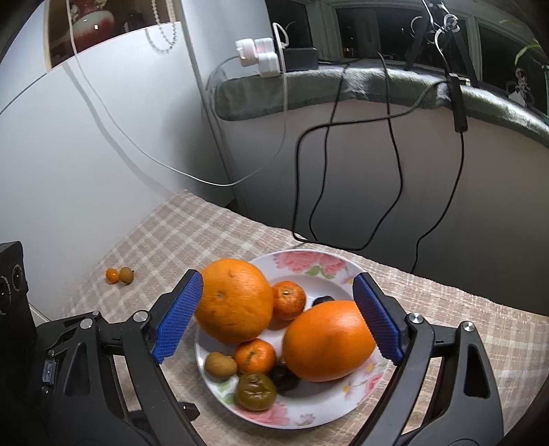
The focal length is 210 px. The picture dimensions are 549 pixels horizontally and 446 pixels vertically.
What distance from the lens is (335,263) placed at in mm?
207

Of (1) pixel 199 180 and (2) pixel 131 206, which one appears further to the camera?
(1) pixel 199 180

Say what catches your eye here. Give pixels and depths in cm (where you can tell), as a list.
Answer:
- oval orange [327, 341]: 11.7 cm
- dark green-brown fruit [255, 391]: 11.3 cm
- kiwi [221, 365]: 13.2 cm
- small tangerine [255, 354]: 14.5 cm
- plate [329, 416]

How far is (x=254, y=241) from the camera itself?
0.287 meters

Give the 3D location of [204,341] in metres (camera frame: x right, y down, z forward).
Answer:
(-0.068, 0.117, 0.164)

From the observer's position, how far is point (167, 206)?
1.322ft

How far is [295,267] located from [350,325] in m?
0.104

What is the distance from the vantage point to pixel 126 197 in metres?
0.352

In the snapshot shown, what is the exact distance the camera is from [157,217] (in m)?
0.382

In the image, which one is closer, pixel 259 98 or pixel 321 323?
pixel 321 323

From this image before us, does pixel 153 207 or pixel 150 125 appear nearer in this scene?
pixel 150 125

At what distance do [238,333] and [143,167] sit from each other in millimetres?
385

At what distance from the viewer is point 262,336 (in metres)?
0.184

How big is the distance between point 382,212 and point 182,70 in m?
0.505

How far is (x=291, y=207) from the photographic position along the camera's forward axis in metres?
0.476

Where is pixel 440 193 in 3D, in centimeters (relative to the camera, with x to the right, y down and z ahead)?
(24.1, -3.5, 24.1)

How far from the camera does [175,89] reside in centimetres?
35.8

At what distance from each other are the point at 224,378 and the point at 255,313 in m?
0.067
